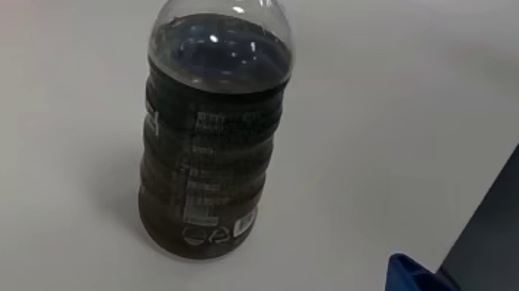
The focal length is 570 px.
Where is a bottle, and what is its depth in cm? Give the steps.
Pixel: (220, 64)
Opposite edges: (149, 79), (285, 88)
Size in the image = sqrt((285 - 149)^2 + (88 - 79)^2) = 136 px
Actual size ≈ 6.2 cm
Depth = focal length * actual size / size in the image = 570 * 6.2 / 136 = 26.0 cm
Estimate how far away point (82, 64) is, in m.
0.46
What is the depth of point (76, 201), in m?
0.35
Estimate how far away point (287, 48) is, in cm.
26.1
